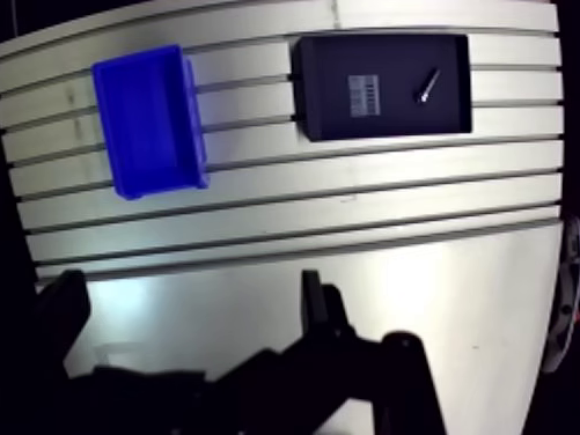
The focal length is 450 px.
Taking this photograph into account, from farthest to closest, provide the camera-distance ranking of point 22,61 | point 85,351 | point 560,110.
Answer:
point 85,351 > point 560,110 > point 22,61

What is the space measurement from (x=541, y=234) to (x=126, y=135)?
0.594 m

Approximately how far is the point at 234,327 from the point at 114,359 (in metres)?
0.200

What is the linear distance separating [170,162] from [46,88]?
0.200 meters

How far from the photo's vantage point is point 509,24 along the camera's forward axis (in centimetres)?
50.7

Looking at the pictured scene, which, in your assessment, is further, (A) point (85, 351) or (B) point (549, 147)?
(A) point (85, 351)

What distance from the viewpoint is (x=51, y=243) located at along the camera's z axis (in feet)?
1.854

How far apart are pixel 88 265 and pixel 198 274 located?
0.162 m

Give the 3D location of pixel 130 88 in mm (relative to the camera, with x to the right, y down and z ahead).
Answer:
(-196, -161, 507)

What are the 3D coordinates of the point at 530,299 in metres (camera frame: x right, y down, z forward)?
(0.381, 0.125, 0.617)

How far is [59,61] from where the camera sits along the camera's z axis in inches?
19.36

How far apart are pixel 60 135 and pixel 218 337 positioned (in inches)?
13.92

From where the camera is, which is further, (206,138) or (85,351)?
(85,351)

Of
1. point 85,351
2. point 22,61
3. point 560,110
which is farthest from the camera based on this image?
point 85,351

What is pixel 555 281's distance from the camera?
2.001ft

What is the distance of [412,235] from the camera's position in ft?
1.937

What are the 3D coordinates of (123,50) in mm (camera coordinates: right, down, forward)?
(-204, -209, 495)

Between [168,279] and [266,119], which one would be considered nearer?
[266,119]

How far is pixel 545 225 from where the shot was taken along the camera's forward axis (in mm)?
586

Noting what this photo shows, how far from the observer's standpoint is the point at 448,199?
1.892ft

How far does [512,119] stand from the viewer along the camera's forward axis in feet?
1.794

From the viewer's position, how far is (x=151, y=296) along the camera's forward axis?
1.923ft

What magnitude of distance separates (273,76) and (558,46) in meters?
0.412
